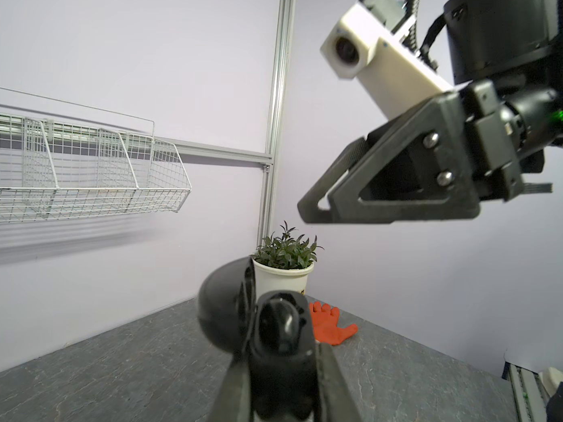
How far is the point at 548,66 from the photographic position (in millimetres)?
188

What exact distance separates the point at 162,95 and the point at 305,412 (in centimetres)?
67.0

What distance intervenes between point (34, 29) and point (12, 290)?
16.10 inches

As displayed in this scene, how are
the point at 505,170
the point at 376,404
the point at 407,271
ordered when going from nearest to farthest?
the point at 505,170
the point at 376,404
the point at 407,271

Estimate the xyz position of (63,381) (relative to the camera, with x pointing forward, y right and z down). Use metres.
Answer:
(0.443, -0.356, 0.260)

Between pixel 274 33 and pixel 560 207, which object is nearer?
pixel 560 207

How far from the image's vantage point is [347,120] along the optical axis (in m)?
0.825

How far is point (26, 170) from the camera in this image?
442mm

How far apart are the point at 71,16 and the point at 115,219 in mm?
358

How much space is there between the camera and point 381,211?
0.489 ft

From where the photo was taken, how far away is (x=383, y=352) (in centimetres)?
62.0

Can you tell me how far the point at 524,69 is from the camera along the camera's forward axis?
0.189 metres

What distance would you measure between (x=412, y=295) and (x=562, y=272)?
30.6 cm

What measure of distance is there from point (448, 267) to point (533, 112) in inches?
23.91

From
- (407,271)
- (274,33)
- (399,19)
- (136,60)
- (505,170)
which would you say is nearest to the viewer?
(505,170)

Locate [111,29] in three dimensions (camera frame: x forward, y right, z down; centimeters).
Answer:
(50.7, -32.2, -32.2)

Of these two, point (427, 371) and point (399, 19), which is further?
point (427, 371)

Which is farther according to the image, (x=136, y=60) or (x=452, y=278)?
(x=452, y=278)

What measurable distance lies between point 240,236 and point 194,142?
346 mm

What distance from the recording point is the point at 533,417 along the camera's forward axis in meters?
0.497

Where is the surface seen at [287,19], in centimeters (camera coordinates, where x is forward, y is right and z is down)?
(89.0, 2.1, -59.2)

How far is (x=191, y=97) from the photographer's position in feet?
2.205

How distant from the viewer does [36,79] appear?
432 mm
